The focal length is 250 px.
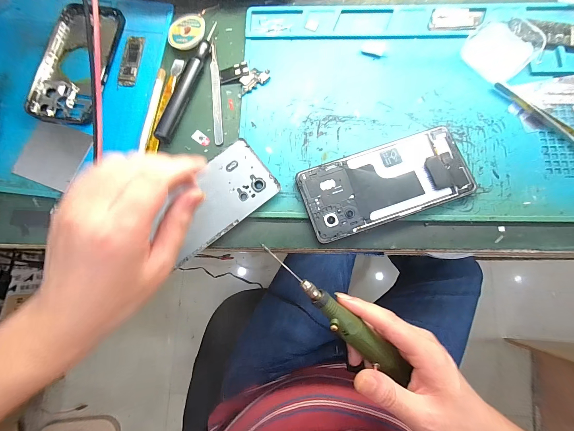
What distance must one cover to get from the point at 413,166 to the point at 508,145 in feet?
0.344

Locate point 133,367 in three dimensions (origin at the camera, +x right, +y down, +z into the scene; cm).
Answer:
(-59.1, 58.4, 94.9)

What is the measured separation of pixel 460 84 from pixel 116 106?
374 mm

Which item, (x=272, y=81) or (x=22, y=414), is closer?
(x=272, y=81)

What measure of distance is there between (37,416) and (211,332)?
956 mm

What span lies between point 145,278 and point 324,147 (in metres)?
0.201

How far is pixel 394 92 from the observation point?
0.273 metres

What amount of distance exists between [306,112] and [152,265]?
0.210 metres

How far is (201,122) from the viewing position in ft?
0.902

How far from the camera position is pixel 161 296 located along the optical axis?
3.191 feet

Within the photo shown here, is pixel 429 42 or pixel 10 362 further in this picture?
pixel 429 42

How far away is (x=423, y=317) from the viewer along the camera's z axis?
489 millimetres

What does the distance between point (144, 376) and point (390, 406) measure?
3.582 ft

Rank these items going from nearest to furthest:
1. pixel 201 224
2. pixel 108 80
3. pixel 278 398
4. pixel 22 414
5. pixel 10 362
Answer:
1. pixel 10 362
2. pixel 201 224
3. pixel 108 80
4. pixel 278 398
5. pixel 22 414

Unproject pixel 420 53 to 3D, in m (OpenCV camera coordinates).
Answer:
(0.146, -0.177, 0.278)

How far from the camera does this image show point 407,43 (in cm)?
28.1

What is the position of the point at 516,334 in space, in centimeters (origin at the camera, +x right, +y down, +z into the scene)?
(84.7, 44.1, 92.8)

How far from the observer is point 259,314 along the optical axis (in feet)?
1.406

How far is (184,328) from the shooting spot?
0.981 m

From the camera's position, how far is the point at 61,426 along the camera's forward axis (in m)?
0.906

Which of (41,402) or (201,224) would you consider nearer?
(201,224)

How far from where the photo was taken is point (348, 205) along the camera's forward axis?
242 millimetres

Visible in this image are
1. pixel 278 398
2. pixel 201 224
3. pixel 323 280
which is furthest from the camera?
pixel 323 280
